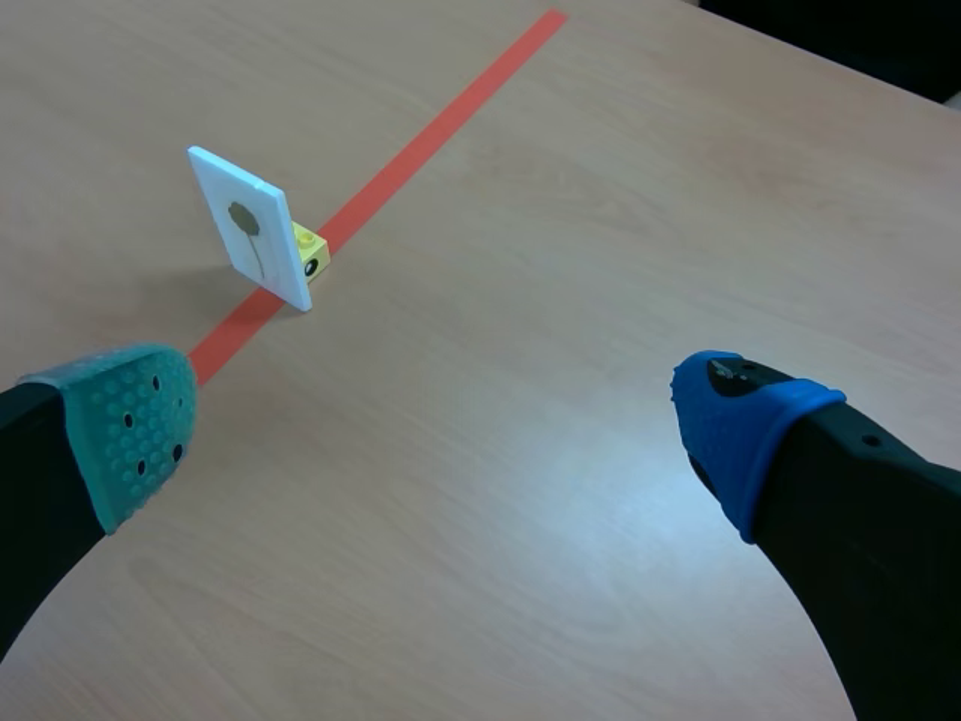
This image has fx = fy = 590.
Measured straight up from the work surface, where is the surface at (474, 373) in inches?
About 0.0 in.
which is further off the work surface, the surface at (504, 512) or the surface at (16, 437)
The surface at (16, 437).
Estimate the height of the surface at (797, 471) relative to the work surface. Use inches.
About 8.7 in.
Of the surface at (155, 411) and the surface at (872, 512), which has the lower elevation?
The surface at (155, 411).
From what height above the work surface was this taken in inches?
About 11.6 in.
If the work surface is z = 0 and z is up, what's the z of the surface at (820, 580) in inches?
About 8.5 in.
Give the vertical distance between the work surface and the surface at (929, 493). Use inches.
About 9.5 in.
